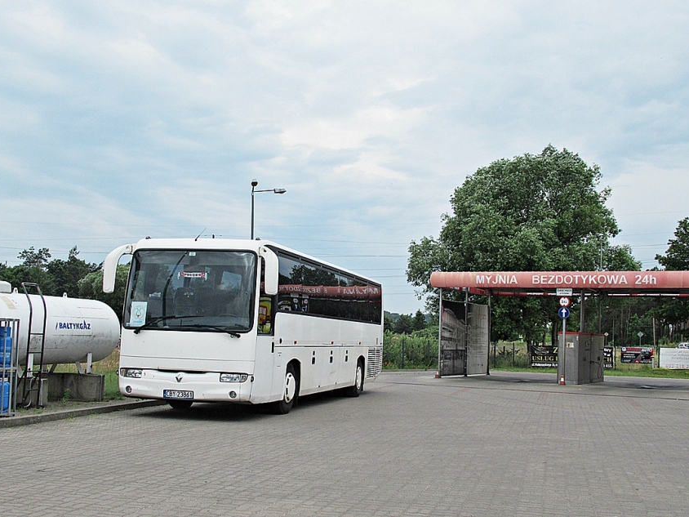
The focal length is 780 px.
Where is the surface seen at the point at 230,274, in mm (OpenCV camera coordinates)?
(-1999, 273, 13796)

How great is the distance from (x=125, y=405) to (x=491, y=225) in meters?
32.8

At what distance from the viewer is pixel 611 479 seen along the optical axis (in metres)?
8.91

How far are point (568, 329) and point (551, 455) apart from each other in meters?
51.3

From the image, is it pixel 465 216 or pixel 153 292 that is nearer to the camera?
pixel 153 292

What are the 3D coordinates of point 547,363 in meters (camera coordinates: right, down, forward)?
(11.68, 6.06, 44.96)

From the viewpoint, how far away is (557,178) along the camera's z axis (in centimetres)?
4766

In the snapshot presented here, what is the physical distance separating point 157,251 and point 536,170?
3717 centimetres

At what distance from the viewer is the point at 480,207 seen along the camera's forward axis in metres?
45.9

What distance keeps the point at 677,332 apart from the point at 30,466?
79.0 m

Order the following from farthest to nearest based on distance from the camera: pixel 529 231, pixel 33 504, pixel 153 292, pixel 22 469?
1. pixel 529 231
2. pixel 153 292
3. pixel 22 469
4. pixel 33 504

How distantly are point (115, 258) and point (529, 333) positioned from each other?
36.3m

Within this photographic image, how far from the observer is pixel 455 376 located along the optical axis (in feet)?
105

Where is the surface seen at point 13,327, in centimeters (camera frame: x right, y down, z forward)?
(-544, 113, 1296)

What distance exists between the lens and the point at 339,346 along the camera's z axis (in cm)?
1891

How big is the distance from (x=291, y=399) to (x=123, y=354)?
3553 millimetres

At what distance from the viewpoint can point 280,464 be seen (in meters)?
9.36

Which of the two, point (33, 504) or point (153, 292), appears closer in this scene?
point (33, 504)

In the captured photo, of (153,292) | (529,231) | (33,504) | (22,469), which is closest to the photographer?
(33,504)

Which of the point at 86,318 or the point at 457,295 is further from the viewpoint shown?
the point at 457,295

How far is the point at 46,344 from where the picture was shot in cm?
1502

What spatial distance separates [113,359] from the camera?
27.6 metres

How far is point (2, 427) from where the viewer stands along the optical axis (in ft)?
39.7
